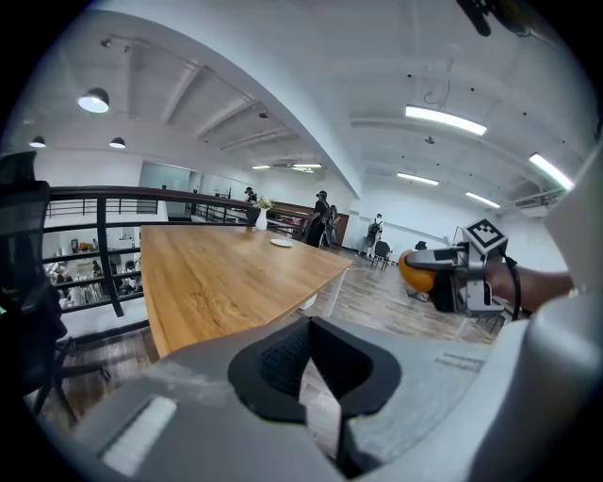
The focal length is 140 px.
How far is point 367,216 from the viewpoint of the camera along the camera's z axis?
5.074m

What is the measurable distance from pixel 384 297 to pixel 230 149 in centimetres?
761.8

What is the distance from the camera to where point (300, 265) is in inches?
26.32

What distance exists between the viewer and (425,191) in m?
4.055

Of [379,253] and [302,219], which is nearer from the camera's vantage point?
[302,219]

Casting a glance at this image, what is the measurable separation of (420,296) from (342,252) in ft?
9.246

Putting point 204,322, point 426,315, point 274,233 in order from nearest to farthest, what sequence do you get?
point 204,322 → point 274,233 → point 426,315

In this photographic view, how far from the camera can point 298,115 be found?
1.433 m

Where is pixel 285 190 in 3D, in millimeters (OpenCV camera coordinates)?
(-847, -2387, 6114)

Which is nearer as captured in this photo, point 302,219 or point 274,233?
point 274,233

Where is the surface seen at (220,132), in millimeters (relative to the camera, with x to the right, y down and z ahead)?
(-3187, -4204, 4066)

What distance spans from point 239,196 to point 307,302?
6.202m

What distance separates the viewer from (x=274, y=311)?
32.3cm

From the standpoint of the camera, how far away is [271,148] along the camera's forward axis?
492.8 cm

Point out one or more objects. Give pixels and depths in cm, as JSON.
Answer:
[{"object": "plate", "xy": [281, 243], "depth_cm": 94.4}, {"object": "white vase", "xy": [261, 218], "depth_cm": 127.3}, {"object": "held food", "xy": [416, 268], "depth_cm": 20.4}]

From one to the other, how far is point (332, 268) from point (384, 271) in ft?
12.419

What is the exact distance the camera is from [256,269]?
51.0 cm

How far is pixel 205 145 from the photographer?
15.144 ft
